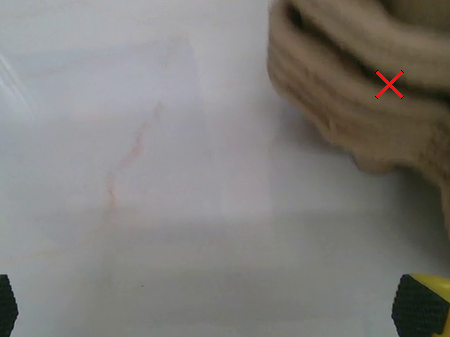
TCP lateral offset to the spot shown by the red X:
6.6 centimetres to the right
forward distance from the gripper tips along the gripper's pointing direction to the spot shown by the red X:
6.0 centimetres
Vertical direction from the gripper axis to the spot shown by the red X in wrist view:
up
